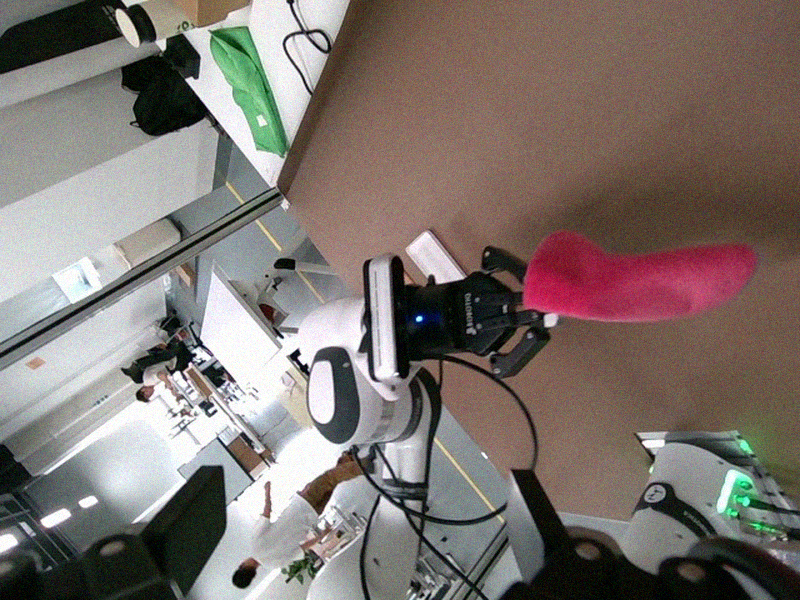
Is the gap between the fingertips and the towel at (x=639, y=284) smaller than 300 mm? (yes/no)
No.
